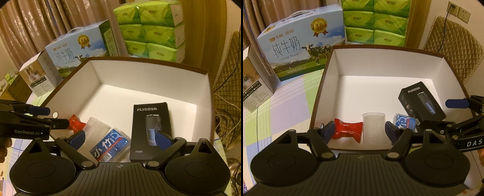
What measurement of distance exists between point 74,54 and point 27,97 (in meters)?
1.068

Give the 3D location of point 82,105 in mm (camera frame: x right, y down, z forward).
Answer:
(-123, 4, 355)

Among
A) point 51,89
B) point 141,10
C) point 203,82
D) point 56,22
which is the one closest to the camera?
point 203,82

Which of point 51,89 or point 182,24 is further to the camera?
point 51,89

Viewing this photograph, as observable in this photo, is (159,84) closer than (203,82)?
No

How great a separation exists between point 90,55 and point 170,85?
296 millimetres

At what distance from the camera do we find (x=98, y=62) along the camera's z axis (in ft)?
1.066

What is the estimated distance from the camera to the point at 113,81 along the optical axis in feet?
1.191

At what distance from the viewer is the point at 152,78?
0.279m

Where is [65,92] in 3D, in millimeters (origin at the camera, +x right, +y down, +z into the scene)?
(-151, -35, 289)

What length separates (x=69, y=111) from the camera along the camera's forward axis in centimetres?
31.6

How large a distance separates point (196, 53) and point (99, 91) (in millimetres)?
568

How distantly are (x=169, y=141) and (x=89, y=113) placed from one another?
0.278m

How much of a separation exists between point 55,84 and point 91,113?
31.8 cm

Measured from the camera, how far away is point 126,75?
31.3cm

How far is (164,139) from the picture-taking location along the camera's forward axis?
0.104 metres

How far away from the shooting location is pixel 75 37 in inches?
12.84

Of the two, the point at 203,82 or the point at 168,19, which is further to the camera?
the point at 168,19

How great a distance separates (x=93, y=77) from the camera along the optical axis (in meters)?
0.371

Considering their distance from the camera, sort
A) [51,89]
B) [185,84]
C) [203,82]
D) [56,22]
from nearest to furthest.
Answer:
1. [203,82]
2. [185,84]
3. [51,89]
4. [56,22]

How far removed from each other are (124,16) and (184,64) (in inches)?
12.74

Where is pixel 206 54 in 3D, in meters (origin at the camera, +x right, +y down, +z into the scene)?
(0.525, -0.302, 0.479)

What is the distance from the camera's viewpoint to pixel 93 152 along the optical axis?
220 mm
